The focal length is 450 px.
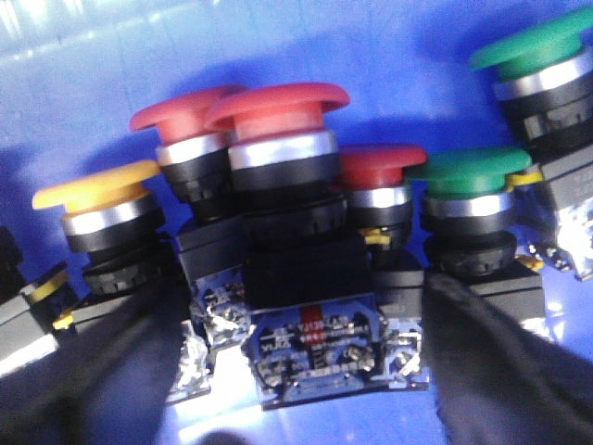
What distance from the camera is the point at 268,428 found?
175 mm

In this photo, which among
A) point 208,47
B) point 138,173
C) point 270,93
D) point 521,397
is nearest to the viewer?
point 521,397

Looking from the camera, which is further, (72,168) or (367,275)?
(72,168)

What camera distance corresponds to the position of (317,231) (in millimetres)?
114

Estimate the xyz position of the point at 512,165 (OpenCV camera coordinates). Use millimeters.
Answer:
(64, -11, 135)

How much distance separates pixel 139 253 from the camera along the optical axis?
14.0 cm

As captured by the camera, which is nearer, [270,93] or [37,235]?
[270,93]

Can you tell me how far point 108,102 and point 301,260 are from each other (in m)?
0.094

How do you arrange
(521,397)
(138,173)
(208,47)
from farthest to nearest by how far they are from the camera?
(208,47) → (138,173) → (521,397)

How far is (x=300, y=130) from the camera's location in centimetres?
11.3

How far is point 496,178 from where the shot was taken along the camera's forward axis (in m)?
0.141

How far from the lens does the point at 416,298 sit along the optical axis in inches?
5.60

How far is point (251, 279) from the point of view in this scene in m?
0.114

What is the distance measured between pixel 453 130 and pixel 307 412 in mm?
119

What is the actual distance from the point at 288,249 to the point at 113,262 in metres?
0.060

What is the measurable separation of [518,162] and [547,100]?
0.074ft

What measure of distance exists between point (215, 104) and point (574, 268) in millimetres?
125

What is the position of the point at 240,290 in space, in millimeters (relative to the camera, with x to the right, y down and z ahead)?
(-18, 28, 141)

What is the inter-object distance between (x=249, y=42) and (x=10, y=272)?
0.106 metres

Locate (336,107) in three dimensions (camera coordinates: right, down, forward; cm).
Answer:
(1.1, -2.5, 12.1)

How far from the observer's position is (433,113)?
0.532 feet

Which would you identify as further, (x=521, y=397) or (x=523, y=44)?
(x=523, y=44)

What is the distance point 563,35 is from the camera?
0.430ft
